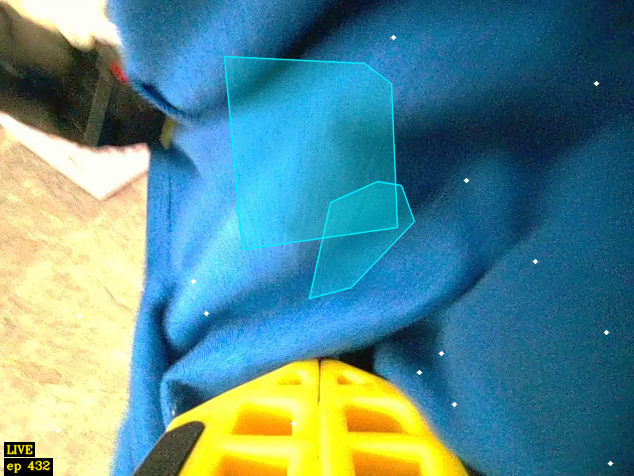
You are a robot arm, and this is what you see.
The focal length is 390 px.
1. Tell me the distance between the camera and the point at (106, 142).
Close to 22.8 cm.
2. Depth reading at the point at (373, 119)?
6.9 cm, roughly.
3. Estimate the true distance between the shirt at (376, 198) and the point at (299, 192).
It comes to 1.5 cm.
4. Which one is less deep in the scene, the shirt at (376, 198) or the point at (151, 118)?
The shirt at (376, 198), by the look of it.
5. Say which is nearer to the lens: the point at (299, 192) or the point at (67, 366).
The nearer one is the point at (299, 192).
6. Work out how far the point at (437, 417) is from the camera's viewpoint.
Somewhere near 6.4 cm.
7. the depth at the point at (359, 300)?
I'd say 7.6 cm.
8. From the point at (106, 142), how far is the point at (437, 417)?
23.7 cm
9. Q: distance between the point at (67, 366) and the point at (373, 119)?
The distance is about 38.9 cm.
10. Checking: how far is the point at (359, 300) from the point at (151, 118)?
24.2 cm or so.
